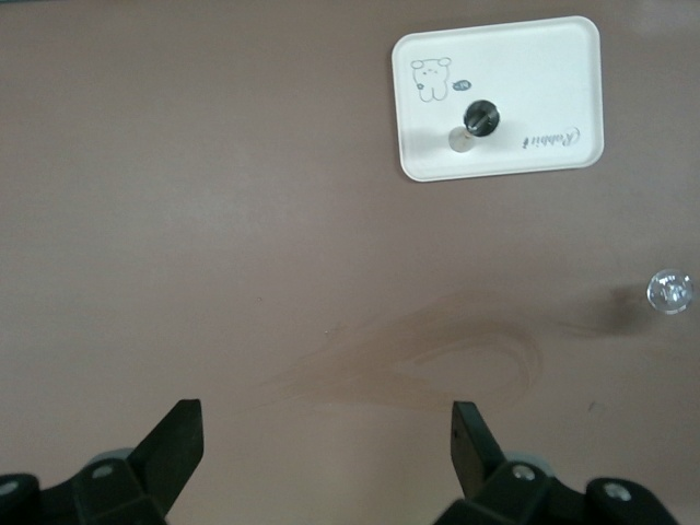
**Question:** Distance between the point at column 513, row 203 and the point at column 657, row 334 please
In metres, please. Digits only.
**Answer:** 0.313

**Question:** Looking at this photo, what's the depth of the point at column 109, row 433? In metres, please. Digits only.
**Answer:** 0.716

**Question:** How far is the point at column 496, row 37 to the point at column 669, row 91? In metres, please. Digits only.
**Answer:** 0.275

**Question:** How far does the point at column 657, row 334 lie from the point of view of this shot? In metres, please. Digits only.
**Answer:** 0.671

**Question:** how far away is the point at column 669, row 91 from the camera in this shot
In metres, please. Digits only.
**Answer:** 0.636

